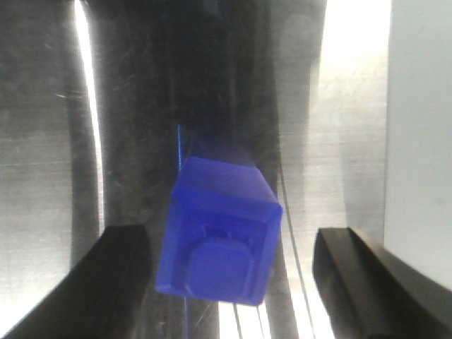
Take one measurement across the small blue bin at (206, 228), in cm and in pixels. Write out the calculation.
Actual span ~ 4.4 cm
Edges: (167, 222), (277, 241)
Span in pixels = sqrt((277 - 167)**2 + (241 - 222)**2) = 112 px
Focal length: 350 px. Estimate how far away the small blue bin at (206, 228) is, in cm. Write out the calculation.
Depth = focal length * actual span / span in pixels = 350 * 4.4 / 112 = 13.8 cm
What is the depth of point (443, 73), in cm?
20.0
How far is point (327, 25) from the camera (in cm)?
18.9
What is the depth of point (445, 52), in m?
0.20
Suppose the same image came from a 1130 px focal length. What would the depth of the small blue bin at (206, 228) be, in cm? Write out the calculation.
Depth = focal length * actual span / span in pixels = 1130 * 4.4 / 112 = 44.4 cm
